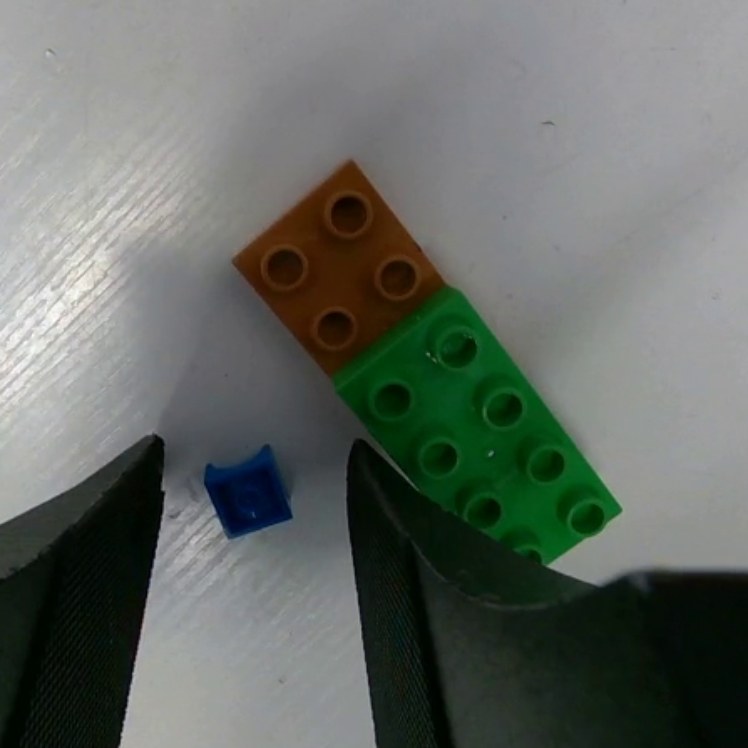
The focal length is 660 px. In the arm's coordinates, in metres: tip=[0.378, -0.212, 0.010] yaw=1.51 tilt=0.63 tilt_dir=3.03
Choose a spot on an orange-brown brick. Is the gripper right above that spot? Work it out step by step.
Orange-brown brick: at (338, 268)
Going straight down, the gripper lands at: (252, 450)
Gap right in the image: about 0.017 m
Gap up in the image: about 0.042 m
Image right, in the arm's axes = (cos(yaw), sin(yaw)) = (cos(1.51), sin(1.51)) = (0.061, 0.998)
Image up, in the arm's axes = (-sin(yaw), cos(yaw)) = (-0.998, 0.061)
Move = gap right * image right + gap up * image up = 0.017 * (0.061, 0.998) + 0.042 * (-0.998, 0.061) = (-0.041, 0.020) m
Target = tip + move = (0.378, -0.212) + (-0.041, 0.020) = (0.337, -0.192) m
Length of the move = sqrt((-0.041)^2 + 0.020^2) = 0.046 m
Lined up (within 0.02 m)? 0.046 >= 0.02, so no
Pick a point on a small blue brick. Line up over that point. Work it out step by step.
Small blue brick: at (250, 494)
Going straight down, the gripper lands at: (252, 450)
Gap right in the image: about 0.000 m
Gap up in the image: about -0.009 m
Image right, in the arm's axes = (cos(yaw), sin(yaw)) = (cos(1.51), sin(1.51)) = (0.061, 0.998)
Image up, in the arm's axes = (-sin(yaw), cos(yaw)) = (-0.998, 0.061)
Move = gap right * image right + gap up * image up = 0.000 * (0.061, 0.998) + (-0.009) * (-0.998, 0.061) = (0.009, -0.001) m
Target = tip + move = (0.378, -0.212) + (0.009, -0.001) = (0.387, -0.213) m
Length of the move = sqrt(0.009^2 + (-0.001)^2) = 0.009 m
Lined up already (within 0.02 m)? 0.009 < 0.02, so yes
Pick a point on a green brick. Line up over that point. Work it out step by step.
Green brick: at (439, 394)
Going straight down, the gripper lands at: (252, 450)
Gap right in the image: about 0.038 m
Gap up in the image: about 0.018 m
Image right, in the arm's axes = (cos(yaw), sin(yaw)) = (cos(1.51), sin(1.51)) = (0.061, 0.998)
Image up, in the arm's axes = (-sin(yaw), cos(yaw)) = (-0.998, 0.061)
Move = gap right * image right + gap up * image up = 0.038 * (0.061, 0.998) + 0.018 * (-0.998, 0.061) = (-0.016, 0.039) m
Target = tip + move = (0.378, -0.212) + (-0.016, 0.039) = (0.362, -0.173) m
Length of the move = sqrt((-0.016)^2 + 0.039^2) = 0.042 m
Lined up already (within 0.02 m)? 0.042 >= 0.02, so no
